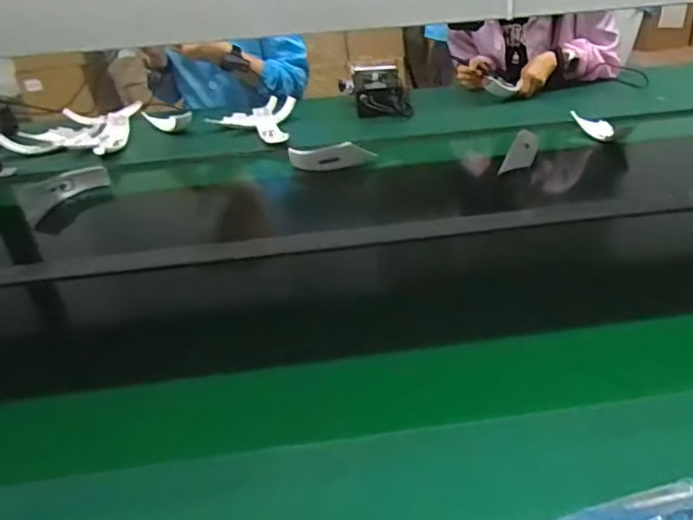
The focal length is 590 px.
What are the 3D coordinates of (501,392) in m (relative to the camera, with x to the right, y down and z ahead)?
(0.186, 0.158, 0.697)

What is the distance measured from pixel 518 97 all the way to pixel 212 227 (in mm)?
907

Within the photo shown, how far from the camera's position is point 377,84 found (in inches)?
56.28

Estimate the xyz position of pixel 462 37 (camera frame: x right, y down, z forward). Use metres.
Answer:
(0.314, -0.603, 1.566)

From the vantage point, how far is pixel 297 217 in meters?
1.771

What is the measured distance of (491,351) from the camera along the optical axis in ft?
2.301

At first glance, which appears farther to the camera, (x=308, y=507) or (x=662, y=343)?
(x=662, y=343)

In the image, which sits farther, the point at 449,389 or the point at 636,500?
the point at 449,389

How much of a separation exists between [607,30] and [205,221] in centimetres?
117.7

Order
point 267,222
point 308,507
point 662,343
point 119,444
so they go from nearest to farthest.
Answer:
point 308,507
point 662,343
point 119,444
point 267,222

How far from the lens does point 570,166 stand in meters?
1.610

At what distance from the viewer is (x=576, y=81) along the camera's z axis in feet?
4.900

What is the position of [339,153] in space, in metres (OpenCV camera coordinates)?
(-0.011, -0.212, 1.186)

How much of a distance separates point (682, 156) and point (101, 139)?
1426 mm

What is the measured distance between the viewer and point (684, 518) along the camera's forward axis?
384mm

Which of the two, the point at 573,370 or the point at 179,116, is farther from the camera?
the point at 179,116

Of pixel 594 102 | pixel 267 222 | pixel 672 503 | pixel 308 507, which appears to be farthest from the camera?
pixel 267 222

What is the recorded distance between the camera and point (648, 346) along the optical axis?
0.662m

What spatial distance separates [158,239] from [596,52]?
1.198m

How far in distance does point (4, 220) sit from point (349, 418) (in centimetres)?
99.7

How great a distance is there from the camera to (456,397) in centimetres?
70.2

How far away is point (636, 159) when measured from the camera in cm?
150.8
